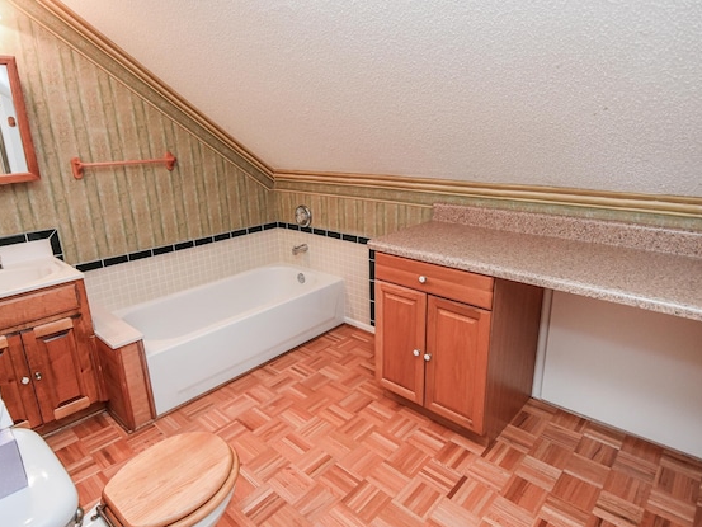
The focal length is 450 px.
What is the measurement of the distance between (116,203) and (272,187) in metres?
1.16

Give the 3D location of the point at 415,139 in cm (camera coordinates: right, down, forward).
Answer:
(30, -59, 215)

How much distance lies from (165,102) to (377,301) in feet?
5.77

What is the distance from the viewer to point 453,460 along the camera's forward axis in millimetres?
2025

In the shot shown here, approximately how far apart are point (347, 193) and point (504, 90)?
4.96 ft

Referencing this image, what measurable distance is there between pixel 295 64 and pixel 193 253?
161cm

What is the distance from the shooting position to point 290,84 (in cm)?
207

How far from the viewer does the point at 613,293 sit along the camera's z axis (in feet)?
4.91

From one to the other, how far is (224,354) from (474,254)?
58.1 inches

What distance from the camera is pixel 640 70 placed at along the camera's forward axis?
130 centimetres

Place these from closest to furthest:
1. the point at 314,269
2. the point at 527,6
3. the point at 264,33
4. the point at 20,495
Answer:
the point at 20,495 < the point at 527,6 < the point at 264,33 < the point at 314,269

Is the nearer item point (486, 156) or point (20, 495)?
point (20, 495)

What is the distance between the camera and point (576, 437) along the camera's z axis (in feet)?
7.06

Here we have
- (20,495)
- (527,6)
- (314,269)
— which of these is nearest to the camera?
(20,495)

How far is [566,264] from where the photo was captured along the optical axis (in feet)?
5.79

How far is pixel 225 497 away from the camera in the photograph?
1309 millimetres

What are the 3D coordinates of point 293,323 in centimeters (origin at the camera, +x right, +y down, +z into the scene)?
(-37, 38, 291)

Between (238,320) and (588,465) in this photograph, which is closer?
(588,465)

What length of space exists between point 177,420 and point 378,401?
105 centimetres

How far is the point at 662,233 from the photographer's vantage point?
1839 mm

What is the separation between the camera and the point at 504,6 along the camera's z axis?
1252 millimetres

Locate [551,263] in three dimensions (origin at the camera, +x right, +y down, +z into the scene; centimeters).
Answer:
(77, 0, 178)

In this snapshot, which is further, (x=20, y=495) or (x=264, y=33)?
(x=264, y=33)
